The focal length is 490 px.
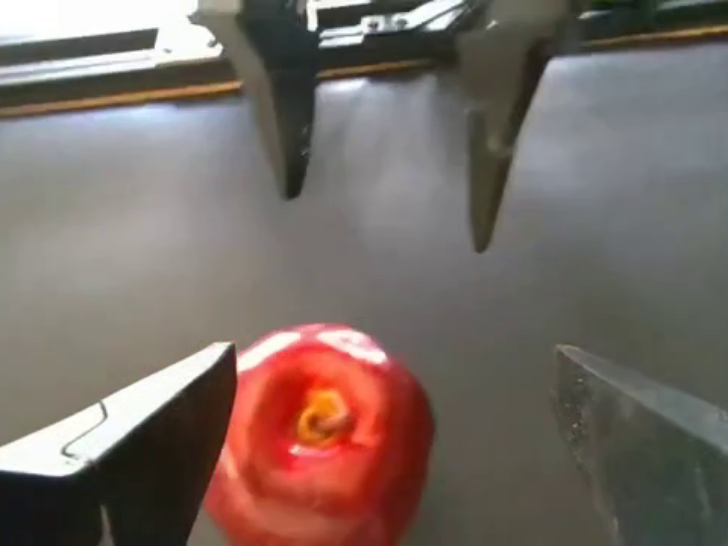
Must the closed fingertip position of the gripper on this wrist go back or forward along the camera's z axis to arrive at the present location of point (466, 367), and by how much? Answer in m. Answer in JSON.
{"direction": "forward", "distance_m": 0.112}

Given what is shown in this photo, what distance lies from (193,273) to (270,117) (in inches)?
4.25

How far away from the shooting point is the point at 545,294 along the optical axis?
24.1 centimetres

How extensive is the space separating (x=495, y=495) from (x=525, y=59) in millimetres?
158

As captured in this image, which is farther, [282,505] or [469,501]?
[469,501]

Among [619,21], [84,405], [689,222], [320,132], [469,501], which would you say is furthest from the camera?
[619,21]

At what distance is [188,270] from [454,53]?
0.783 ft

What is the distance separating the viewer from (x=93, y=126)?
12.69 inches

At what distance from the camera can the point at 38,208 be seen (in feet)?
0.928

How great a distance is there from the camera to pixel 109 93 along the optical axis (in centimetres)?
33.9

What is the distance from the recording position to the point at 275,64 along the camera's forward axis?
17.6 cm

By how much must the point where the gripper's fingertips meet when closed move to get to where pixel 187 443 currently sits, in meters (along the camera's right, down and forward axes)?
(-0.037, 0.008, -0.028)

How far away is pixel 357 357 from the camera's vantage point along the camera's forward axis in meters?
0.128

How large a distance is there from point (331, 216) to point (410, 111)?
99mm

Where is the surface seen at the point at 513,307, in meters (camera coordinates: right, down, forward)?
(0.072, 0.017, 0.238)

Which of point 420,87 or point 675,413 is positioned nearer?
point 675,413

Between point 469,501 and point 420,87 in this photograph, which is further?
point 420,87

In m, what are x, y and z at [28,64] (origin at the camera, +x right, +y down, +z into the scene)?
(-0.239, -0.148, 0.341)

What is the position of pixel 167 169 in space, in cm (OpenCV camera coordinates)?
(-12.0, -6.4, 29.8)

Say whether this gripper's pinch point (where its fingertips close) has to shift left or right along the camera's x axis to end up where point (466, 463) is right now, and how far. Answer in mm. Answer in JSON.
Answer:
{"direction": "right", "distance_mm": 34}

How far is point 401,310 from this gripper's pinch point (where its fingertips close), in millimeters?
129

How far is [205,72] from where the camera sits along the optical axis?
336 mm

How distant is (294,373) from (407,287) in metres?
0.125

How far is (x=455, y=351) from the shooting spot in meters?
0.226

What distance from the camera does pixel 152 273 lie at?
255mm

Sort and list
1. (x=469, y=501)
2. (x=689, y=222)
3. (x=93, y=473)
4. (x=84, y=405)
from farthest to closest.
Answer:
(x=689, y=222) → (x=84, y=405) → (x=469, y=501) → (x=93, y=473)

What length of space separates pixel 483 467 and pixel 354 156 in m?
0.187
